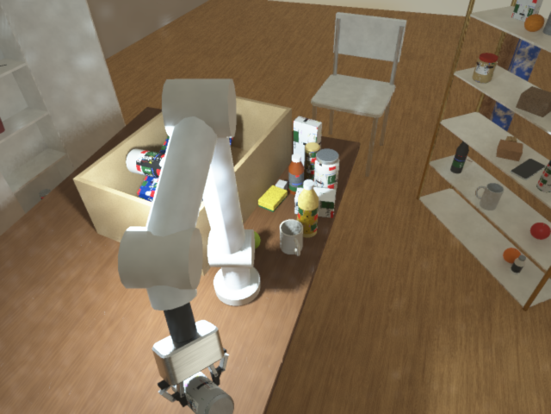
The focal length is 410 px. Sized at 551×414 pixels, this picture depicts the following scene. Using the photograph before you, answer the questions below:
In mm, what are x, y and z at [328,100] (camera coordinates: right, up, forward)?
(321, 644, 2509)

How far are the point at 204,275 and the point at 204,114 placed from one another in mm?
636

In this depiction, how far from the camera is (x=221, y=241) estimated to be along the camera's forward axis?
944 millimetres

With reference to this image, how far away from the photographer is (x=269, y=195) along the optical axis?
4.518 feet

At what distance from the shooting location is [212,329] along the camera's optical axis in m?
0.677

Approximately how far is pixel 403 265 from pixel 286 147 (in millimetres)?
1054

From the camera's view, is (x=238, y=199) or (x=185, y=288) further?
(x=238, y=199)

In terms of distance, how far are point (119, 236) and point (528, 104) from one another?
163.5 cm

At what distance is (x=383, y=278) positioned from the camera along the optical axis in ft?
6.860

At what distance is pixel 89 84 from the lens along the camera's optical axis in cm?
216.8

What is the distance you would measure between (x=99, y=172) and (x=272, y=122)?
60.1cm

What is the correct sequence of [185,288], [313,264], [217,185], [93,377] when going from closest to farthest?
[185,288] < [217,185] < [93,377] < [313,264]

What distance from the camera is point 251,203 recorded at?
133.2 centimetres

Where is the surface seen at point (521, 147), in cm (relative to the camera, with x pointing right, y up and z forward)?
(111.7, 26.8, 188.1)

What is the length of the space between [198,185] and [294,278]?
592mm

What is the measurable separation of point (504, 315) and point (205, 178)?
180.7cm

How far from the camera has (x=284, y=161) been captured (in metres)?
1.495

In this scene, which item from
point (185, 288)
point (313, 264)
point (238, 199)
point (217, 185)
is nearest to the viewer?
point (185, 288)

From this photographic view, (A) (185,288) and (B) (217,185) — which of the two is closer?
(A) (185,288)

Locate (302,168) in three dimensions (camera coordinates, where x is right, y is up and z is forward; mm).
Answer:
(89, 125, 1355)

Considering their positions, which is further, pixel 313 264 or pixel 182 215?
pixel 313 264

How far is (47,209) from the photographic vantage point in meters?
1.398

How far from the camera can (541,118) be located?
1652 millimetres
